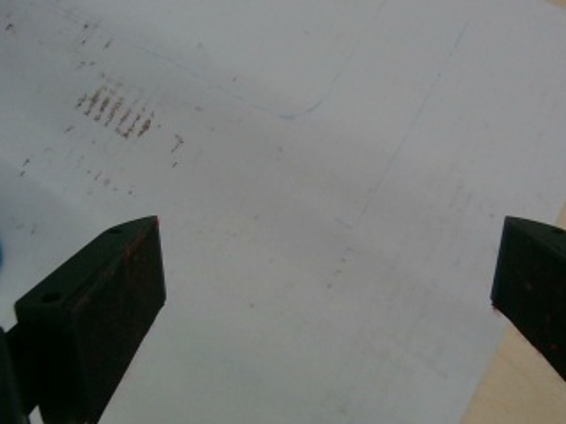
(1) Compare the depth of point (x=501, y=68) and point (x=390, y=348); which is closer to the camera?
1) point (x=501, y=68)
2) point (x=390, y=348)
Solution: 2
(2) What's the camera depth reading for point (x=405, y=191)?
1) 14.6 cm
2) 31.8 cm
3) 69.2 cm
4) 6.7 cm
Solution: 2
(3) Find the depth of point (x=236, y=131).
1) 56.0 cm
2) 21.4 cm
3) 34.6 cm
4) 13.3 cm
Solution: 3
